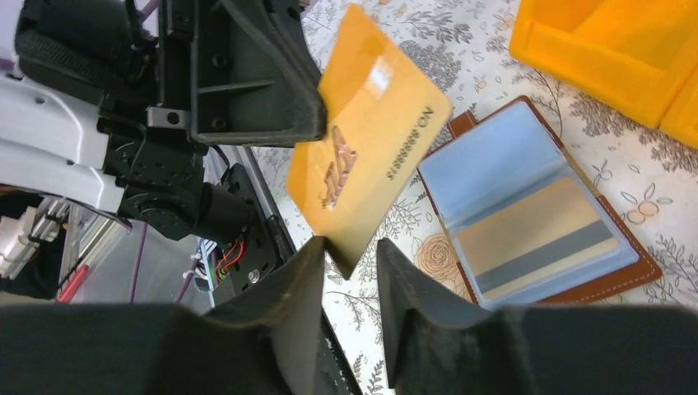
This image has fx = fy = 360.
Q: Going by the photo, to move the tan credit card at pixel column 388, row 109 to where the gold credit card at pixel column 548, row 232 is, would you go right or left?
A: right
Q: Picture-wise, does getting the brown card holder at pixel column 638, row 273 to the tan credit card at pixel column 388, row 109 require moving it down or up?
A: up
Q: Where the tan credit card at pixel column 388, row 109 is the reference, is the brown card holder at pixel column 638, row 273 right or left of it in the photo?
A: right
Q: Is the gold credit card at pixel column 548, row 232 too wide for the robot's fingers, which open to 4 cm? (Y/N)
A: Y
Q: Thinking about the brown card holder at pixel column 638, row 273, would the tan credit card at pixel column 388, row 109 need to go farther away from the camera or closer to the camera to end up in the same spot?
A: farther
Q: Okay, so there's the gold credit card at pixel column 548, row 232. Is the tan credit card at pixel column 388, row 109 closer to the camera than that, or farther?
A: closer
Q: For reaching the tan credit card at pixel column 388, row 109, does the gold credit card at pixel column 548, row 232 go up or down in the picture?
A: up
